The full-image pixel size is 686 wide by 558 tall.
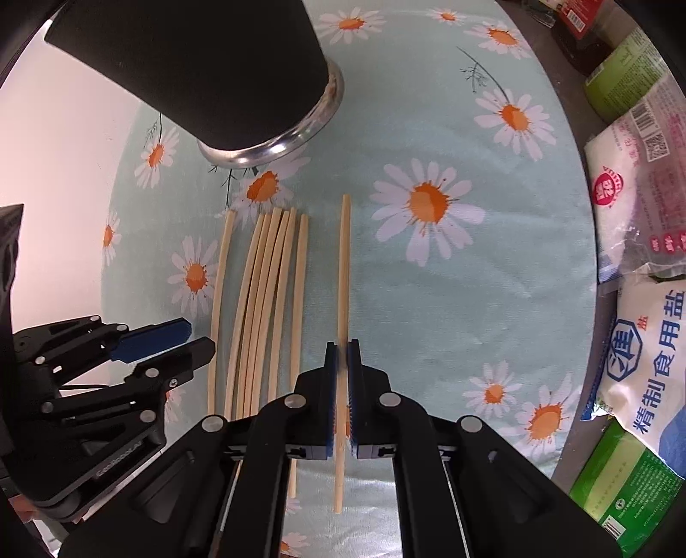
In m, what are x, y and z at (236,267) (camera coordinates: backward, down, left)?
(-0.156, -0.011, 0.065)

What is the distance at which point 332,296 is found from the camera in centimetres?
14.4

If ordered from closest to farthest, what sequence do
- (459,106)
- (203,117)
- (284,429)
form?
(284,429)
(203,117)
(459,106)

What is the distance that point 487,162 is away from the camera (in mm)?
127

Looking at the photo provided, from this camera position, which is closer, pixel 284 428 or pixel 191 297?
pixel 284 428

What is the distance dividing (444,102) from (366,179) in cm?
8.0

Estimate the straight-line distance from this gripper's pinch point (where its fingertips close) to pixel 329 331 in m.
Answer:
0.020

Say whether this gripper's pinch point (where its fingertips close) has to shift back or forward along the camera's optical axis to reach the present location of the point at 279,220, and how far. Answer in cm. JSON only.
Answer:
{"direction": "forward", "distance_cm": 2.0}

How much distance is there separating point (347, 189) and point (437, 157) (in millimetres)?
57

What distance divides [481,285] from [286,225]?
114mm

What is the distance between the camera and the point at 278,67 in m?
0.095

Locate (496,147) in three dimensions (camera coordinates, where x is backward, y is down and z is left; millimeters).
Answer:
(-125, -85, -96)

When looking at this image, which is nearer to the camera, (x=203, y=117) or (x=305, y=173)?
(x=203, y=117)

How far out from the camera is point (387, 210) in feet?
0.454

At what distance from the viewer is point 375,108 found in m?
0.140

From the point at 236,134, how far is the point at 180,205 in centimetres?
7.6

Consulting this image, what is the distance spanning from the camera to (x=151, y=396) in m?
0.087

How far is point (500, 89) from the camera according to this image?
12.2cm

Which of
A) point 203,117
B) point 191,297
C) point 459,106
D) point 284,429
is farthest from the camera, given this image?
point 191,297

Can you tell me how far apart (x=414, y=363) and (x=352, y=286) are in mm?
54

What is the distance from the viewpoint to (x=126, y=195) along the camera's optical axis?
18.4cm

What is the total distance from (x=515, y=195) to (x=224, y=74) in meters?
0.165

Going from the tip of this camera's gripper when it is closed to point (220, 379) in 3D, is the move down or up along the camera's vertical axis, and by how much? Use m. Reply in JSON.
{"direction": "down", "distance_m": 0.028}

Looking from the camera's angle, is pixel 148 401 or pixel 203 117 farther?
pixel 203 117

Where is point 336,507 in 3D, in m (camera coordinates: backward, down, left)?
(-0.142, 0.163, 0.003)

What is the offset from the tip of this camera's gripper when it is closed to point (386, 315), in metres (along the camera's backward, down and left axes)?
(-0.009, -0.020, -0.024)

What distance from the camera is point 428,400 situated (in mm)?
133
